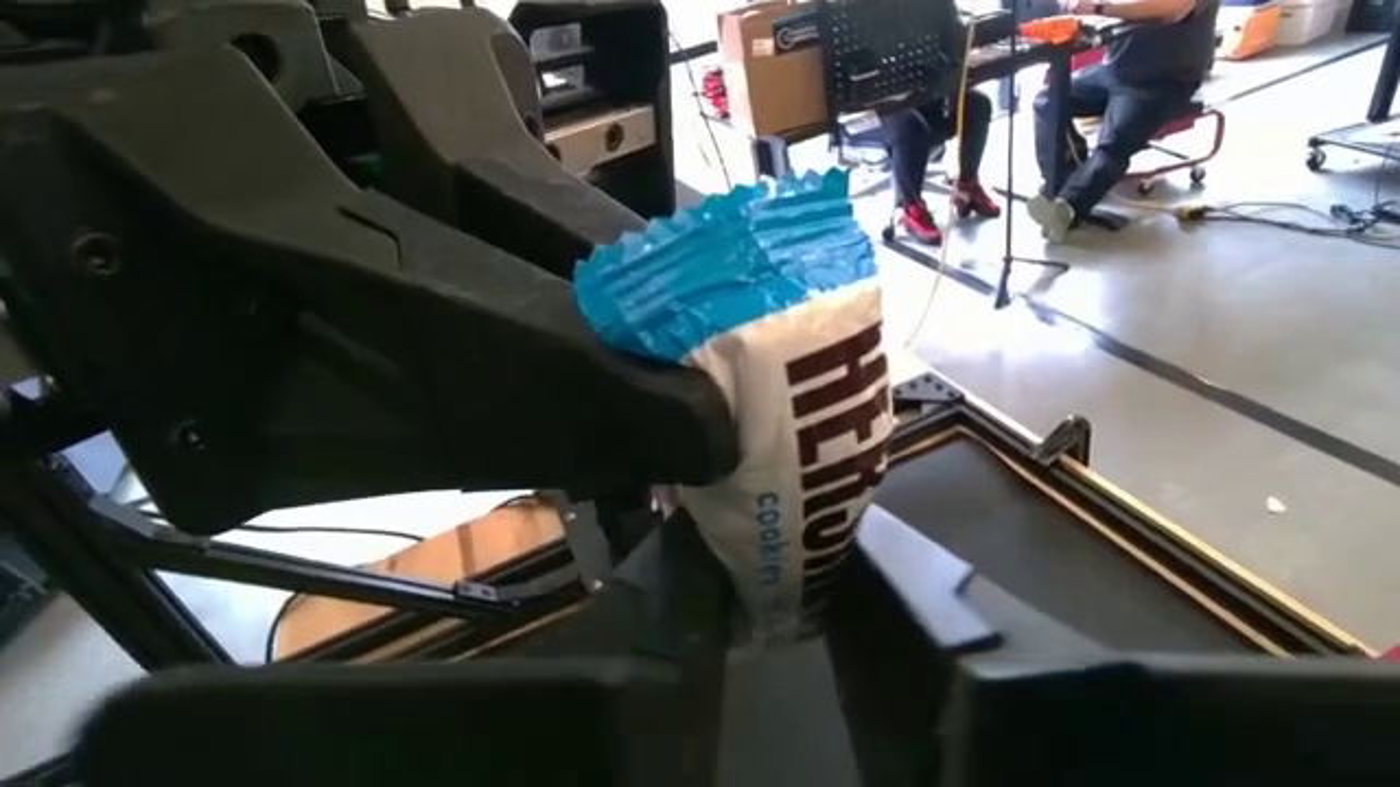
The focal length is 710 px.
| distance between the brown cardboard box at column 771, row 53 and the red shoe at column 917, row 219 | 130.9cm |
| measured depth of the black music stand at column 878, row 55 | 228.8cm |
